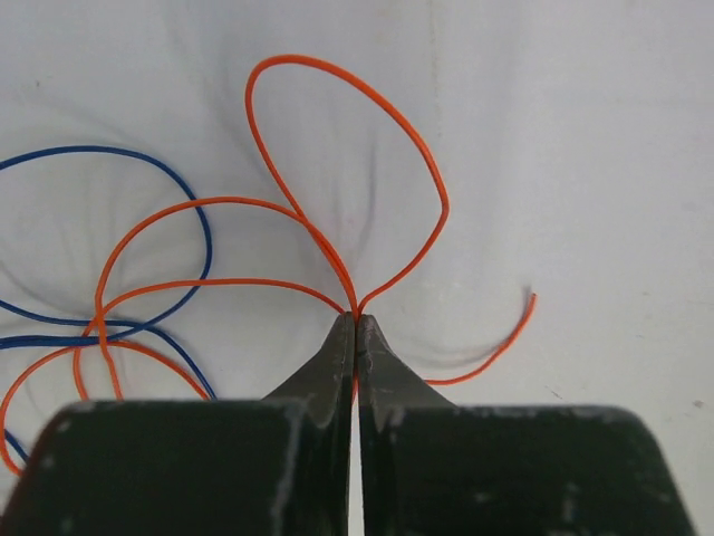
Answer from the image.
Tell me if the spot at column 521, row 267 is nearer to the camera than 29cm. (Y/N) Y
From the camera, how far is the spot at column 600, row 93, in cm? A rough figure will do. The camera is 15cm from the spot at column 600, row 93.
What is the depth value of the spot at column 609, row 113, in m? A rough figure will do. Maybe 0.15m.
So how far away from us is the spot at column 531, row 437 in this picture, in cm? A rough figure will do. The spot at column 531, row 437 sits about 3cm away.
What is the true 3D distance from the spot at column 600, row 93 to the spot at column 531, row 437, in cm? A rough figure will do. Best guess: 15cm.
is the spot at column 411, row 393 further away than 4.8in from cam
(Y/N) N
